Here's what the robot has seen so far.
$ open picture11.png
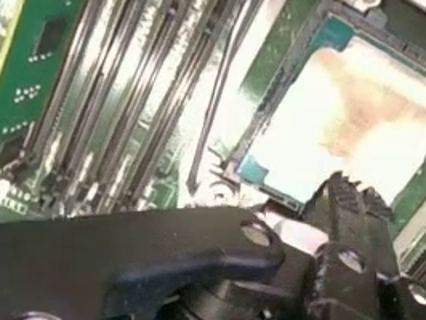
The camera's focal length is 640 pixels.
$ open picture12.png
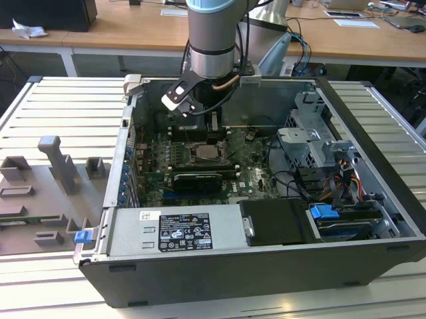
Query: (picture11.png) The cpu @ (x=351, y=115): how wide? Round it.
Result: 4 centimetres
